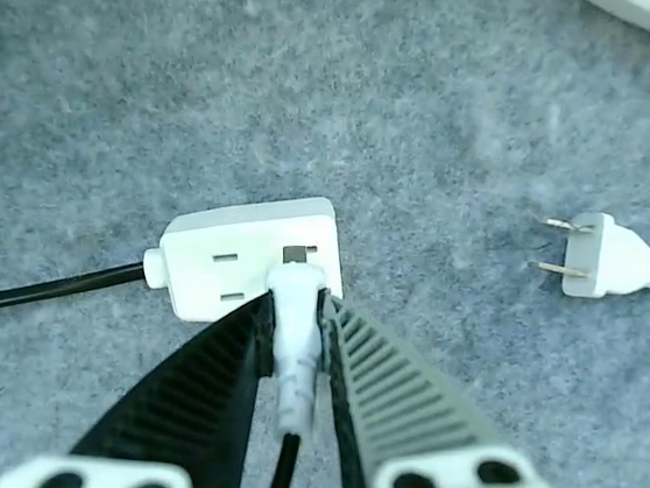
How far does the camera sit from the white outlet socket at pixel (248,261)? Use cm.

About 13.9 centimeters from the camera.

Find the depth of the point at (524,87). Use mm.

137 millimeters or so.

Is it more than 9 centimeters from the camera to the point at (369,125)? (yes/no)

Yes.

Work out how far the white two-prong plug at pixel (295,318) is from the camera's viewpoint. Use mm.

Approximately 127 millimeters.

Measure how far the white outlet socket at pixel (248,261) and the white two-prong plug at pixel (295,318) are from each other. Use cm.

Best guess: 2.2 centimeters.

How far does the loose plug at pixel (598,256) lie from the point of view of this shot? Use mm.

I'd estimate 146 millimeters.

